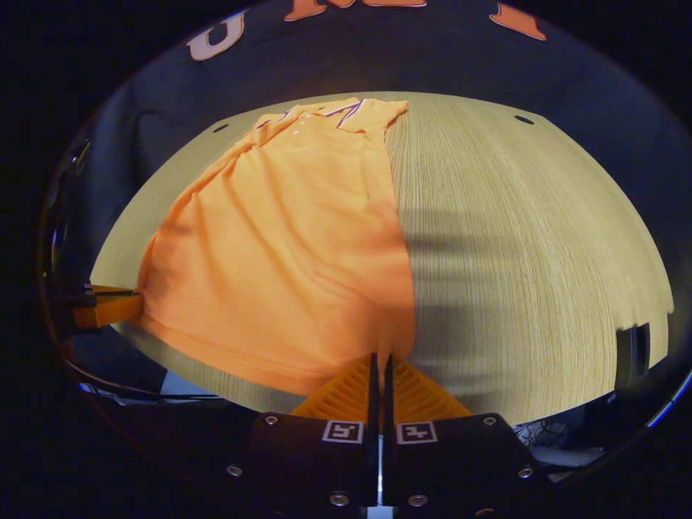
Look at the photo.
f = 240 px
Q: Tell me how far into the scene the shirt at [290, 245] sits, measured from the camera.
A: 18.9 centimeters
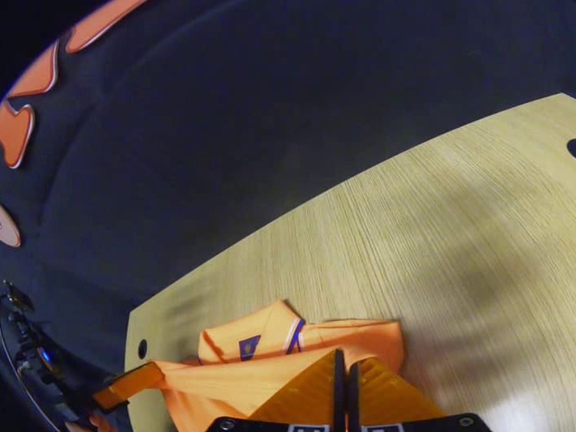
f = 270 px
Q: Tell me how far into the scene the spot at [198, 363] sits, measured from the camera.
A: 29.2 centimeters
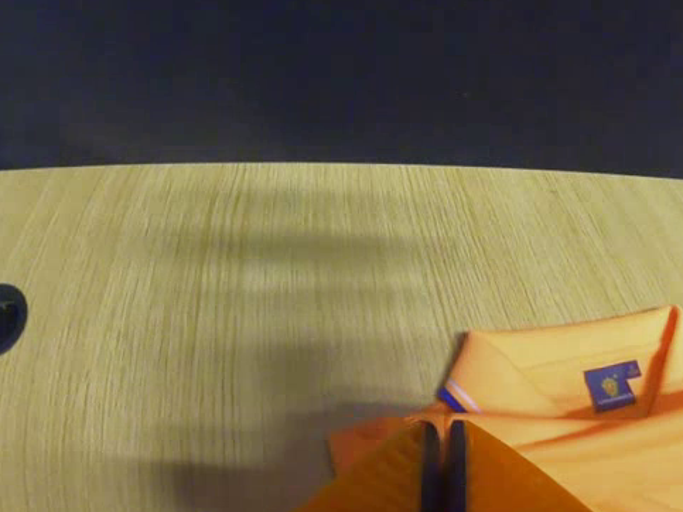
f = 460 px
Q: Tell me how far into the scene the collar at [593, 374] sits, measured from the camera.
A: 22.0 centimeters
